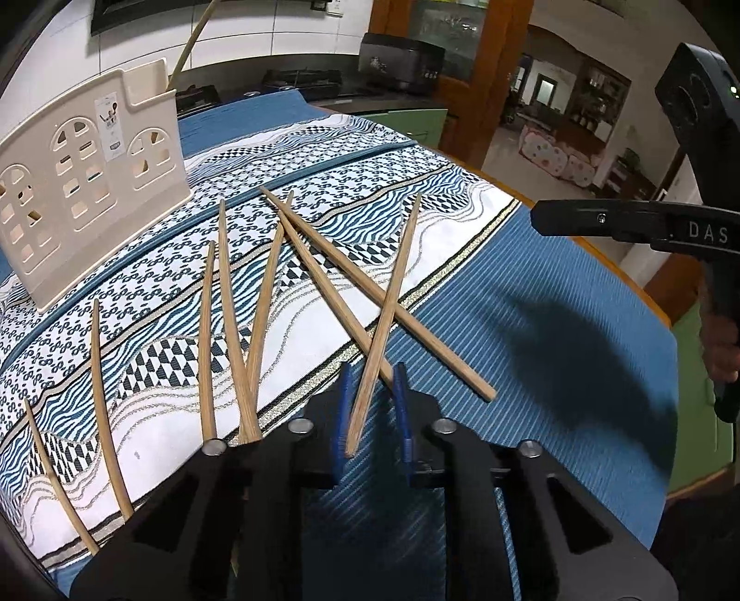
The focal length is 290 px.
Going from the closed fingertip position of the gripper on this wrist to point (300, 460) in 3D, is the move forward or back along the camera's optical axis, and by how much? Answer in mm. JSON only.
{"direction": "back", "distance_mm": 65}

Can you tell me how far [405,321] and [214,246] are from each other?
0.479 feet

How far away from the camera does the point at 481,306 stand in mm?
188

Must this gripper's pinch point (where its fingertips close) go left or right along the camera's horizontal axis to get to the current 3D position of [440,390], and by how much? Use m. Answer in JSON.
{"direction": "right", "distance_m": 0.037}

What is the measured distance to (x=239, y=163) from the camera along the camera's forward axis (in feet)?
0.876

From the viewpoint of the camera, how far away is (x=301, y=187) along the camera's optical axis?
245 mm

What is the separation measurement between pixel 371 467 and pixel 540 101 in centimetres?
559.2

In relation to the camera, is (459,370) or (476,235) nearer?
(459,370)

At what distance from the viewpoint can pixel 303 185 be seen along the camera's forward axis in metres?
0.247

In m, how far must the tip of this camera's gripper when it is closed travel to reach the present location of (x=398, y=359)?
0.026

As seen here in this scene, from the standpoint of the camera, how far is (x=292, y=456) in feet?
0.211

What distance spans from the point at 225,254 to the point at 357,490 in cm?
16.6

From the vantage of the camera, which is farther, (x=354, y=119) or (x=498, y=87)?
(x=498, y=87)

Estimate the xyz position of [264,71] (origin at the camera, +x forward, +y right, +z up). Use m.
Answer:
(0.759, -0.407, 0.856)

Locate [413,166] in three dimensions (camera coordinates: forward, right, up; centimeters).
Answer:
(31.6, 4.9, 16.0)

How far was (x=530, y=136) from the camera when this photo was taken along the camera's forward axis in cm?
298.0

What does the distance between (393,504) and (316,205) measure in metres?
0.220

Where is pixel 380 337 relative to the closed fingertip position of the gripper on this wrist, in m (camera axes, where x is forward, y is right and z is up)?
(0.021, 0.004, 0.014)

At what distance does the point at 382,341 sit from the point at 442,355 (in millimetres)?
35

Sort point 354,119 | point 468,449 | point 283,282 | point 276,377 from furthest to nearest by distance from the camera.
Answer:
point 354,119 → point 283,282 → point 276,377 → point 468,449

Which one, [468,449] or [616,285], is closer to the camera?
[468,449]

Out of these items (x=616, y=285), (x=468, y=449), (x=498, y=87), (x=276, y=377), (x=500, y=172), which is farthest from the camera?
(x=500, y=172)

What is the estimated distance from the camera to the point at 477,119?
3.120 ft

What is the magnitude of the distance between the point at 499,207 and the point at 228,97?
2.706ft

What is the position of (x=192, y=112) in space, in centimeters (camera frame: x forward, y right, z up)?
(47.9, -44.2, 45.6)

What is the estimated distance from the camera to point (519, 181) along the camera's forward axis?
250.4 cm

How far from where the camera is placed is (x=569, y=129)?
3.079 meters
